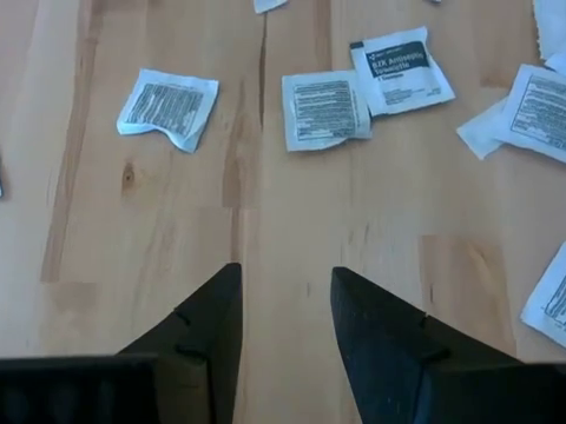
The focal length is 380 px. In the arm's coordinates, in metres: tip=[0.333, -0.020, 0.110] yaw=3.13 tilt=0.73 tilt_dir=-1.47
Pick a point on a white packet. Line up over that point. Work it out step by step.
White packet: at (172, 99)
Spot straight below the gripper: (294, 319)
Offset right in the image ≈ -0.074 m
Offset up in the image ≈ 0.138 m
Image right, in the arm's axes = (cos(yaw), sin(yaw)) = (cos(3.13), sin(3.13)) = (-1.000, 0.012)
Image up, in the arm's axes = (-sin(yaw), cos(yaw)) = (-0.012, -1.000)
Move = offset right × image right + offset up × image up = -0.074 × (-1.000, 0.012) + 0.138 × (-0.012, -1.000) = (0.072, -0.139) m
Target = tip + move = (0.333, -0.020) + (0.072, -0.139) = (0.405, -0.159) m
Length of the move = √(0.072² + (-0.139)²) = 0.157 m
Lined up before moving (within 0.02 m)? 0.157 ≥ 0.02, so no
